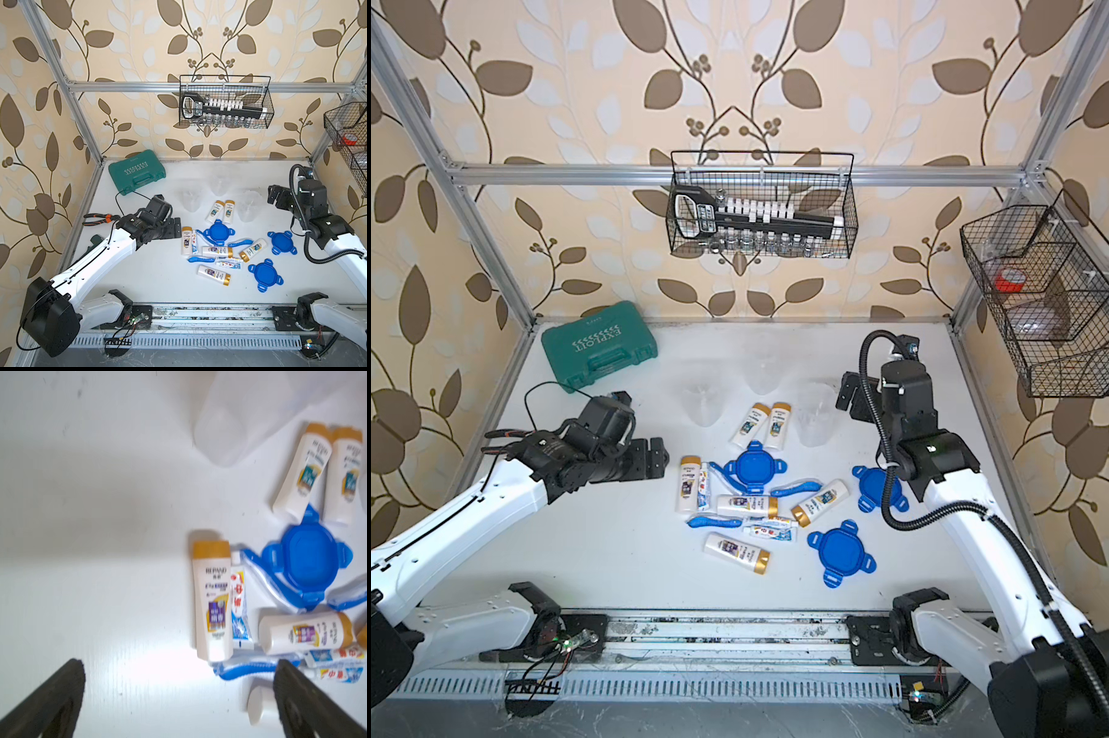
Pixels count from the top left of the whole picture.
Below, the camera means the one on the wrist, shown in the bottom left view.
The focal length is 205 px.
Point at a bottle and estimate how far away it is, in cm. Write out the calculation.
Pixel: (211, 600)
Endpoints: (194, 602), (231, 601)
Span in the image = sqrt((231 - 194)^2 + (602 - 601)^2) = 37 px
True span ≈ 4.0 cm
Distance = focal length * true span / span in the image = 205 * 4.0 / 37 = 22.2 cm
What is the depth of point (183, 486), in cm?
23.2
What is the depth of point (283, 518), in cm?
25.5
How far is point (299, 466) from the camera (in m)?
0.247
